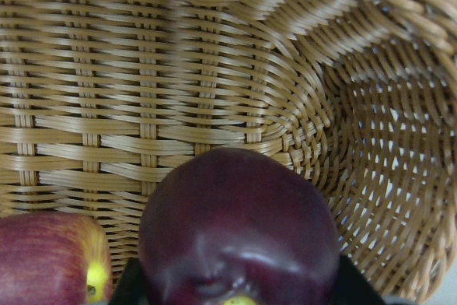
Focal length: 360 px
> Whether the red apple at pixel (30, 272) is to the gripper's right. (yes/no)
No.
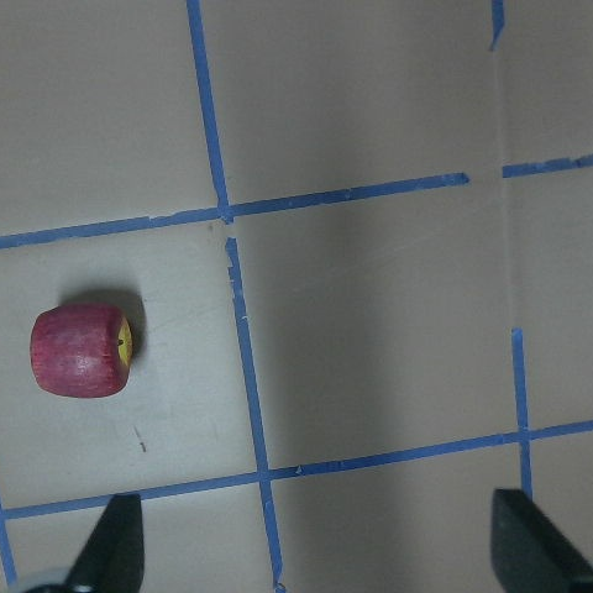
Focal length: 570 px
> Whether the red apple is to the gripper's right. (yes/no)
No.
